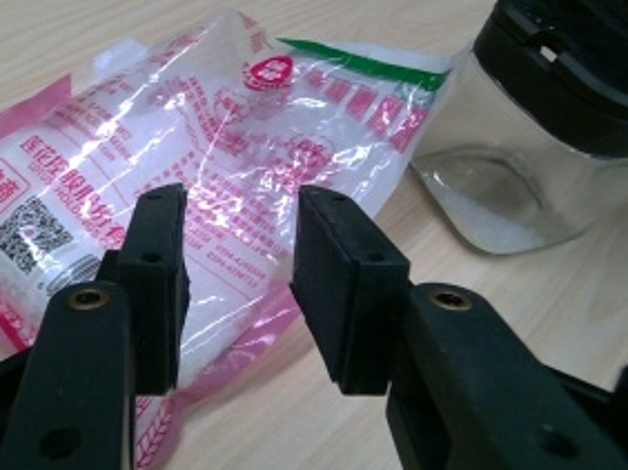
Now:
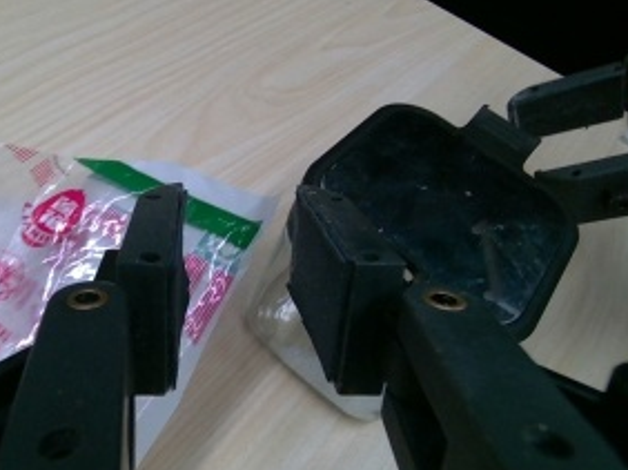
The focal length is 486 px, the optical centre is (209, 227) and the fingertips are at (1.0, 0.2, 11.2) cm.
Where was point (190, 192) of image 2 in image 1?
[378, 59]
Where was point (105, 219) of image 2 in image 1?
[311, 75]
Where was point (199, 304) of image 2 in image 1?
[399, 129]
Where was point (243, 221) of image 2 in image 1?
[430, 74]
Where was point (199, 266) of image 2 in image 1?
[396, 103]
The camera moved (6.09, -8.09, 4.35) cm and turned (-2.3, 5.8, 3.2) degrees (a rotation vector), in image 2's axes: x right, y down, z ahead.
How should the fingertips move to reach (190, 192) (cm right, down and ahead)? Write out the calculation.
Same point in image 1: (378, 59)
Lens distortion: small
With the camera's turn undone = (378, 59) rotated by (2.3, -5.8, -3.2) degrees = (317, 34)
Disparity in y = 34 - 192 = -158 px
Pixels from centre = 34 - 227 = -193 px
Depth = (focal length * move down - pixels from centre * move ahead) / disparity = (486 * (-8.09) - (-193) * 4.35) / (-158) = (-3931.74 - (-839.55)) / (-158) = -3092.19 / (-158) = 19.6 cm
Right of the camera = (x - centre x) * depth / focal length = (190 - 209) * 19.6 / 486 = -0.8 cm
Down from the camera = (y - centre y) * depth / focal length = (192 - 227) * 19.6 / 486 = -1.4 cm
From the fingertips = (right, down, depth) - fingertips = (-0.8, -1.4, 19.6) - (1.0, 0.2, 11.2) = (-1.8, -1.6, 8.4) cm
Would closing now pinch that exact spot? no
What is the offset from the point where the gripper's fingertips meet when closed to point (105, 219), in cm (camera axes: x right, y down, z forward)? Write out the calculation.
Same point in image 1: (311, 75)
Lens distortion: small
With the camera's turn undone = (311, 75) rotated by (2.3, -5.8, -3.2) degrees = (252, 52)
Disparity in y = 52 - 219 = -167 px
Pixels from centre = 52 - 227 = -175 px
Depth = (focal length * move down - pixels from centre * move ahead) / disparity = (486 * (-8.09) - (-175) * 4.35) / (-167) = (-3931.74 - (-761.25)) / (-167) = -3170.49 / (-167) = 19.0 cm
Right of the camera = (x - centre x) * depth / focal length = (105 - 209) * 19.0 / 486 = -4.1 cm
Down from the camera = (y - centre y) * depth / focal length = (219 - 227) * 19.0 / 486 = -0.3 cm
From the fingertips = (right, down, depth) - fingertips = (-4.1, -0.3, 19.0) - (1.0, 0.2, 11.2) = (-5.1, -0.5, 7.8) cm
Would closing now pinch that exact spot? no
